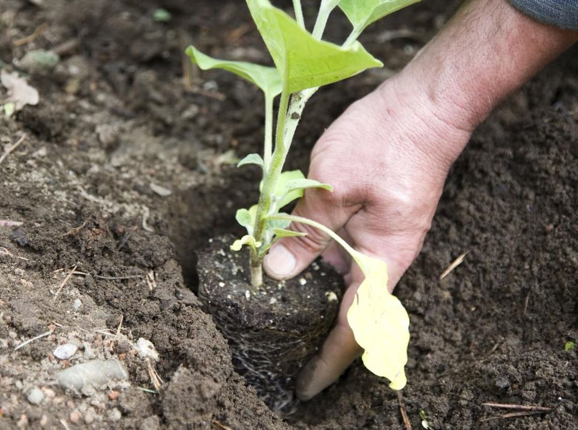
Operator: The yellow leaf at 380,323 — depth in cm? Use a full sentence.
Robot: The camera is separated from the yellow leaf at 380,323 by 41.2 centimeters.
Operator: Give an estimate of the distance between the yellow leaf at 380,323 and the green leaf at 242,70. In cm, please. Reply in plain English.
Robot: Straight-line distance, the yellow leaf at 380,323 to the green leaf at 242,70: 16.1 centimeters.
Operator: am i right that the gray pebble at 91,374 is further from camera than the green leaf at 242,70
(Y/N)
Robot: N
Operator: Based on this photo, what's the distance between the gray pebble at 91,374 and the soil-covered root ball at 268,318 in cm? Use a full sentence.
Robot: Taking depth into account, the gray pebble at 91,374 and the soil-covered root ball at 268,318 are 10.3 centimeters apart.
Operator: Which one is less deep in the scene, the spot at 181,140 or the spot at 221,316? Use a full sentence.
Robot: Of the spot at 221,316 and the spot at 181,140, the one nearer the lens is the spot at 221,316.
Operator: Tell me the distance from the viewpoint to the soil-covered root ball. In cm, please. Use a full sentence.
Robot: The range from the camera to the soil-covered root ball is 46.2 centimeters.
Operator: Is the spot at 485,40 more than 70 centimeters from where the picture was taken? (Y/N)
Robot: N
